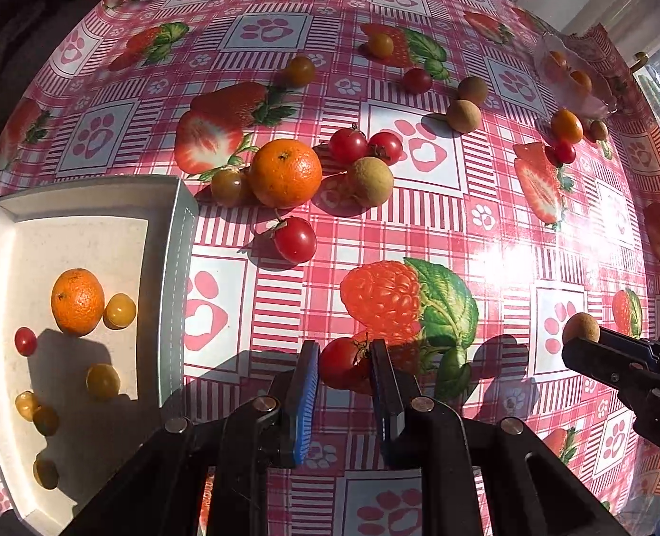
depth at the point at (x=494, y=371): 15.8 centimetres.
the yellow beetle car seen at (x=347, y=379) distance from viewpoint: Not in view.
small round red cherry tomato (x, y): (x=342, y=363)
